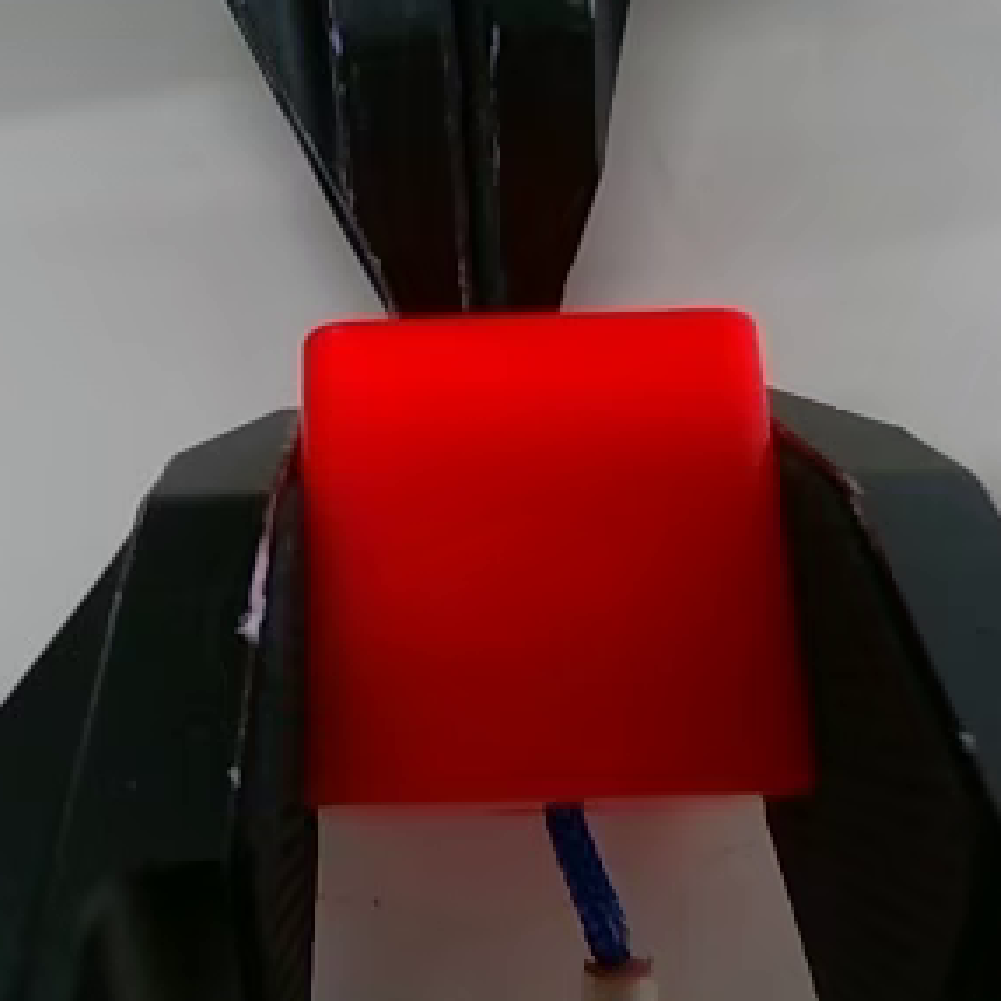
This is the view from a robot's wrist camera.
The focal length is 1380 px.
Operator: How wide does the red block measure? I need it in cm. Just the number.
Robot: 2.8
